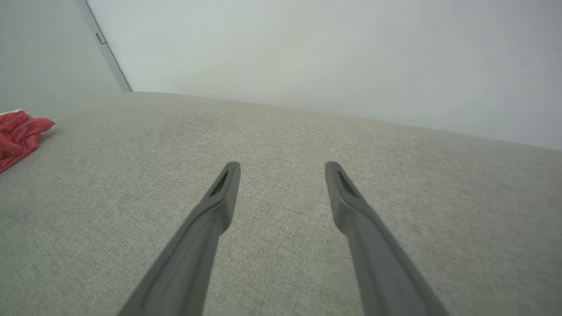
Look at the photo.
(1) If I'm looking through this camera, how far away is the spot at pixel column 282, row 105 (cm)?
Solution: 56.7 cm from the camera.
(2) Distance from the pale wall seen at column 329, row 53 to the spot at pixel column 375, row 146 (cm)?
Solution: It's about 28.1 cm.
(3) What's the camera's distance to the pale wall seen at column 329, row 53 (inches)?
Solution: Roughly 17.6 in from the viewpoint.
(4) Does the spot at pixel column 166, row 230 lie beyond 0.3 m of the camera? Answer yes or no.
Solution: No
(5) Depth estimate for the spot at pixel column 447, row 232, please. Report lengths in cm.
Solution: I'd say 15.6 cm.
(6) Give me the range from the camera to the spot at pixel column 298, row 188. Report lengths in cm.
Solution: 20.3 cm or so.
